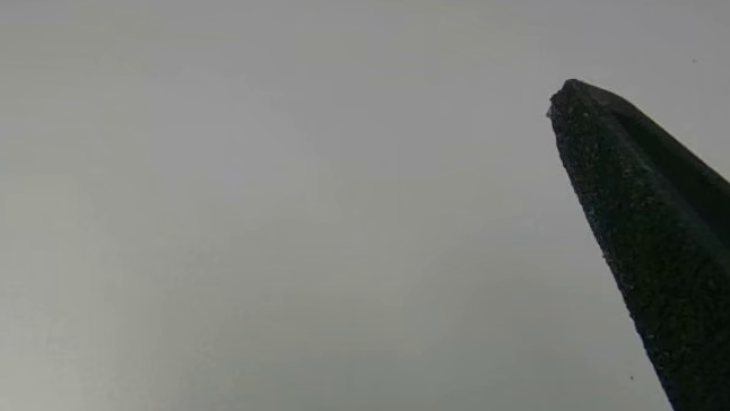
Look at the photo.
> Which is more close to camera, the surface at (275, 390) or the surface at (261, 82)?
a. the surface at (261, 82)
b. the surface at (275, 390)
b
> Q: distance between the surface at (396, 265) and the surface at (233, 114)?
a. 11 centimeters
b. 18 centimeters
a
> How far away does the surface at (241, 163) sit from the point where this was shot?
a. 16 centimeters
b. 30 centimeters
b
